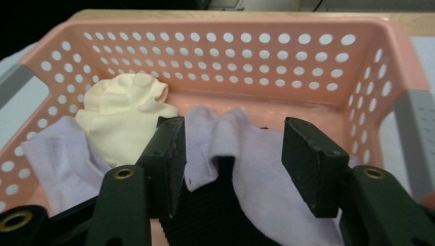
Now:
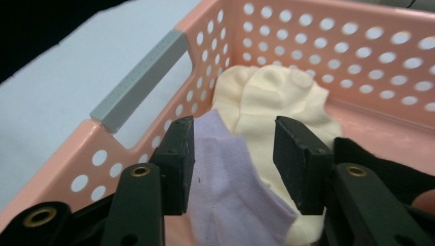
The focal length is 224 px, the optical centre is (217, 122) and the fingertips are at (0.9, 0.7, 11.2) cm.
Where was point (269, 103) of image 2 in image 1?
[119, 103]
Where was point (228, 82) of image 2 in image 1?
[94, 94]
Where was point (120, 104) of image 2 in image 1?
out of view
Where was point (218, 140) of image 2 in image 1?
[62, 138]
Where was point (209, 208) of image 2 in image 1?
[57, 188]
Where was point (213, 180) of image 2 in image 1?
[59, 167]
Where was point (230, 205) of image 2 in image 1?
[72, 182]
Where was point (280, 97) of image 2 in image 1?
[127, 97]
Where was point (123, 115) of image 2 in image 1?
out of view
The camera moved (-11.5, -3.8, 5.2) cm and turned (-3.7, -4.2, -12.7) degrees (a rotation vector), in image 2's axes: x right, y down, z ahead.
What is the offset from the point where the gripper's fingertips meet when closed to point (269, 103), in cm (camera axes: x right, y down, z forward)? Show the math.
Match in image 1: (119, 103)
Lens distortion: small
With the camera's turn undone = (119, 103) rotated by (3.7, 4.2, 12.7) degrees = (145, 70)
Parallax in x = 145 − 269 = -124 px
Pixels from centre = 145 − 217 = -72 px
Depth = (focal length × move right − pixels from centre × move ahead) ÷ parallax = (224 × (-11.5) − (-72) × 5.2) ÷ (-124) = (-2576 − (-374.4)) ÷ (-124) = -2201.6 ÷ (-124) = 17.8 cm
Right of the camera = (x − centre x) × depth ÷ focal length = (269 − 217) × 17.8 ÷ 224 = 4.1 cm
Down from the camera = (y − centre y) × depth ÷ focal length = (103 − 122) × 17.8 ÷ 224 = -1.5 cm
Offset = (right, down, depth) − fingertips = (4.1, -1.5, 17.8) − (0.9, 0.7, 11.2) = (3.2, -2.2, 6.6) cm
Between the fingers? no
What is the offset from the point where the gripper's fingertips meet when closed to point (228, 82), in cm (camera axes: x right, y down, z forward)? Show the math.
Match in image 1: (94, 94)
Lens distortion: small
With the camera's turn undone = (94, 94) rotated by (3.7, 4.2, 12.7) degrees = (123, 56)
Parallax in x = 123 − 228 = -105 px
Pixels from centre = 123 − 217 = -94 px
Depth = (focal length × move right − pixels from centre × move ahead) ÷ parallax = (224 × (-11.5) − (-94) × 5.2) ÷ (-105) = (-2576 − (-488.8)) ÷ (-105) = -2087.2 ÷ (-105) = 19.9 cm
Right of the camera = (x − centre x) × depth ÷ focal length = (228 − 217) × 19.9 ÷ 224 = 1.0 cm
Down from the camera = (y − centre y) × depth ÷ focal length = (82 − 122) × 19.9 ÷ 224 = -3.6 cm
Offset = (right, down, depth) − fingertips = (1.0, -3.6, 19.9) − (0.9, 0.7, 11.2) = (0.1, -4.3, 8.7) cm
Between the fingers? no
